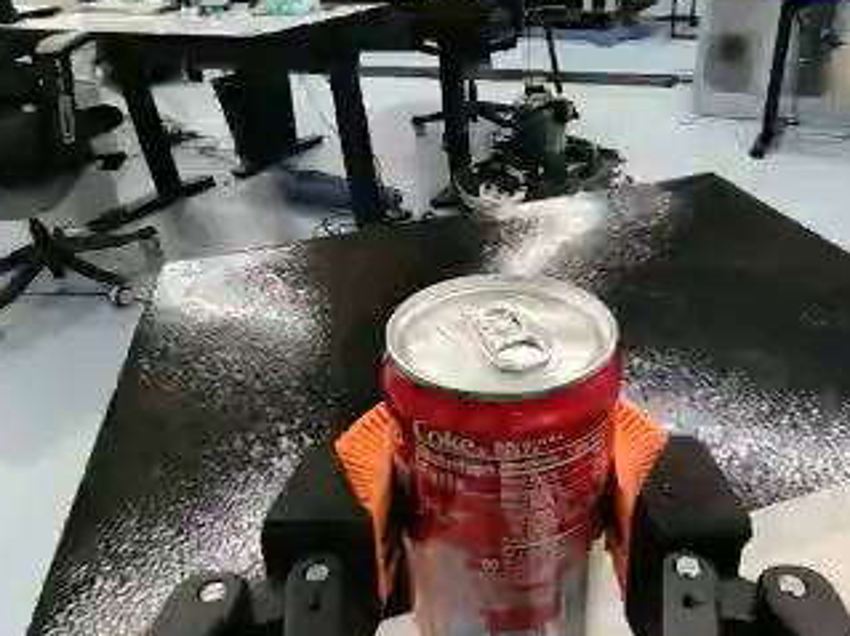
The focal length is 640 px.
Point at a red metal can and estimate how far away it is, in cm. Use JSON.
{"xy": [510, 578], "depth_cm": 15.7}
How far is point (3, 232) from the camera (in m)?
2.525
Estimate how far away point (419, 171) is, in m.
2.944
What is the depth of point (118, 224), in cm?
253.2
